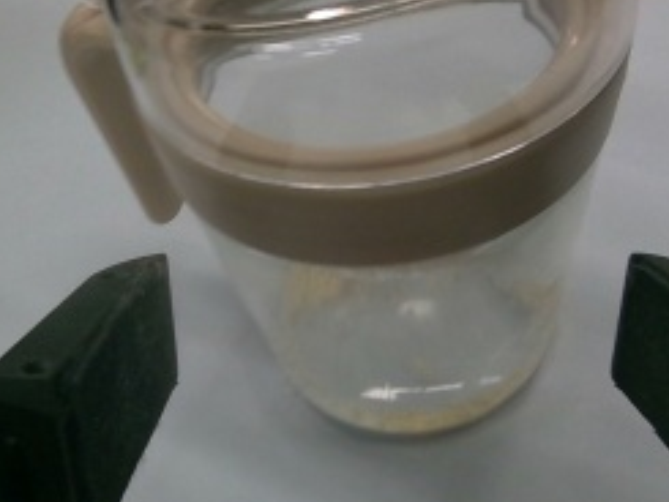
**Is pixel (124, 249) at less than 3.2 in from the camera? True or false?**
False

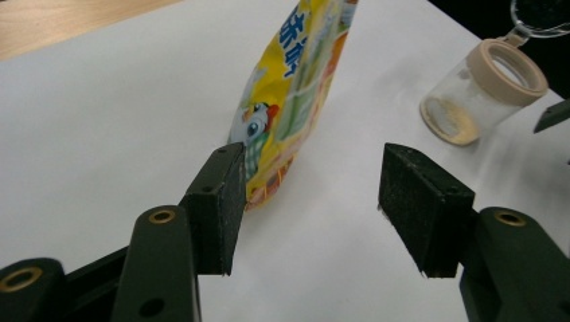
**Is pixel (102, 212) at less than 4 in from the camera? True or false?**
False

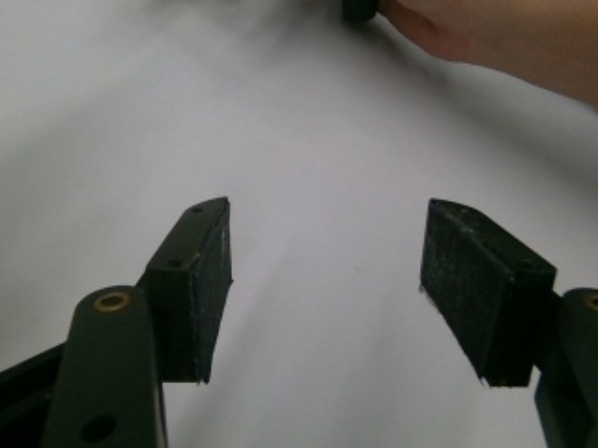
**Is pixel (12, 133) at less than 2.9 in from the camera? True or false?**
False

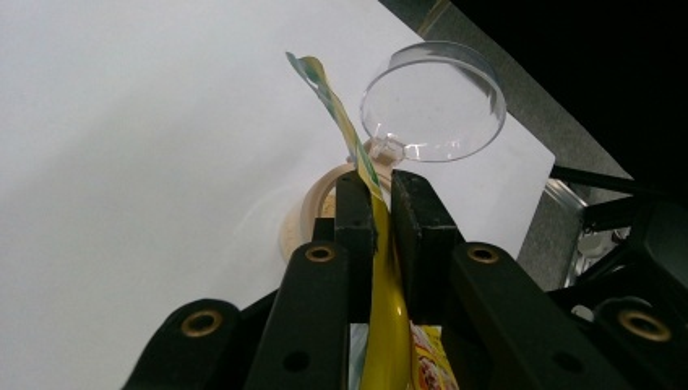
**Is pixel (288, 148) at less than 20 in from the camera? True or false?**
True

